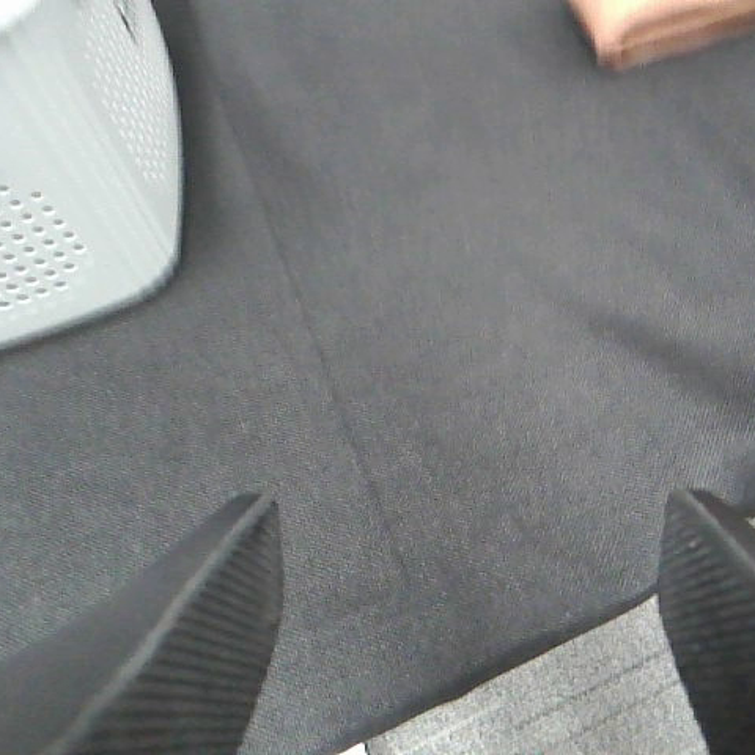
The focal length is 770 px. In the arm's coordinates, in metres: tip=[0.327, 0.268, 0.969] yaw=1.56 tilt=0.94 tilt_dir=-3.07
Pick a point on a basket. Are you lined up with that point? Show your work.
Basket: pixel (62, 191)
Spot straight below the gripper: (516, 727)
Error right in the picture ≈ -0.187 m
Error up in the picture ≈ 0.202 m
Picture right, in the arm's axes = (cos(yaw), sin(yaw)) = (cos(1.56), sin(1.56)) = (0.011, 1.000)
Picture up, in the arm's axes = (-sin(yaw), cos(yaw)) = (-1.000, 0.011)
Move = error right * picture right + error up * picture up = -0.187 * (0.011, 1.000) + 0.202 * (-1.000, 0.011) = (-0.204, -0.185) m
Goal = tip + move = (0.327, 0.268) + (-0.204, -0.185) = (0.123, 0.083) m
Distance to move = sqrt((-0.204)^2 + (-0.185)^2) = 0.275 m
Lined up (within 0.02 m)? 0.275 >= 0.02, so no
